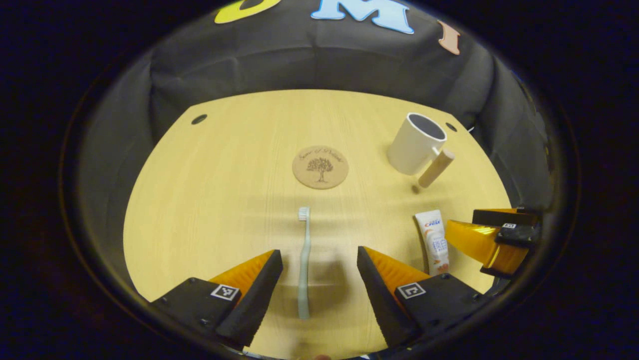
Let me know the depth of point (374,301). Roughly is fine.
~8 centimeters

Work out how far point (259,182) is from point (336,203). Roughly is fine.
~12 centimeters

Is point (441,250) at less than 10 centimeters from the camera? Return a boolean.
false

